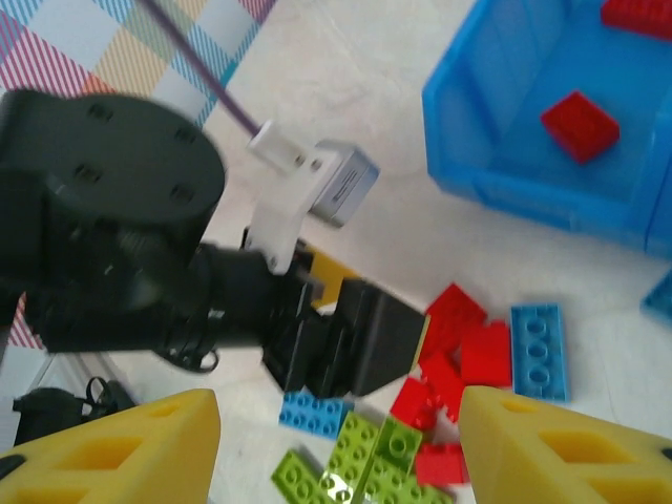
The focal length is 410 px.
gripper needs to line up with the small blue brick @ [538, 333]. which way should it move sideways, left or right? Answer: Right.
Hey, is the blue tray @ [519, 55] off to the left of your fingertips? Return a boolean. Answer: False
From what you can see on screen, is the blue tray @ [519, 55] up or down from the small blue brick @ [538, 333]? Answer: Up.
